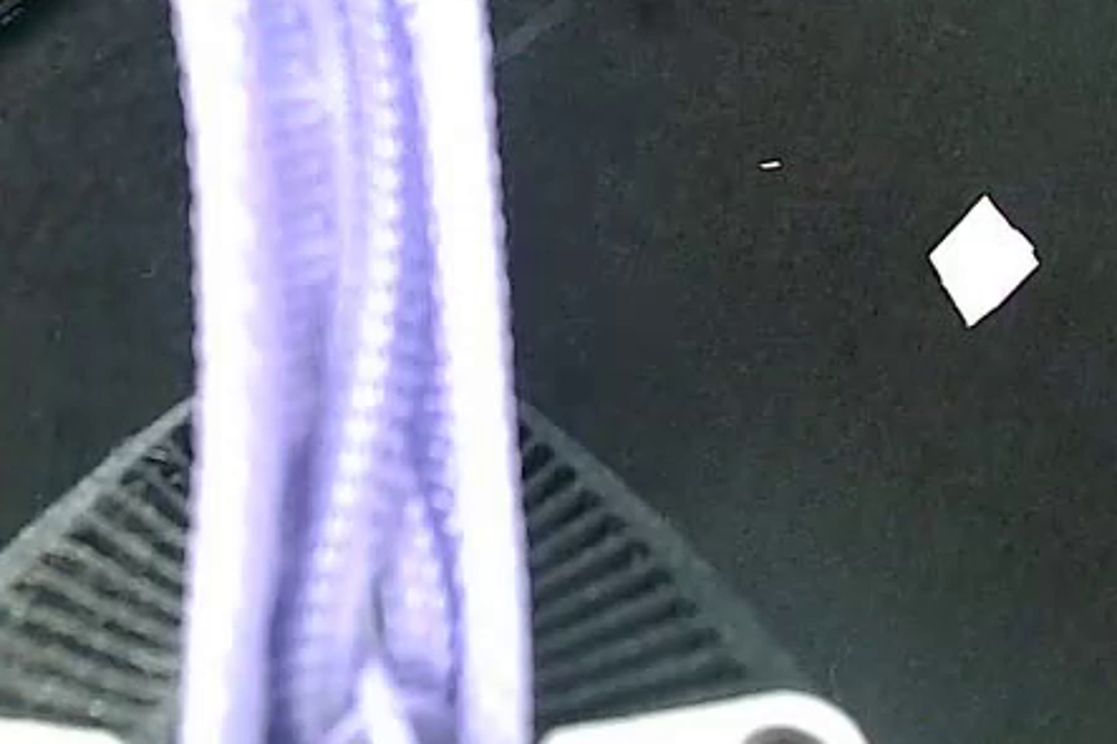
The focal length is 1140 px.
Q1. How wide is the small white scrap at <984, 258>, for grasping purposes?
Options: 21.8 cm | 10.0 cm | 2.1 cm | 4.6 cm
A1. 2.1 cm

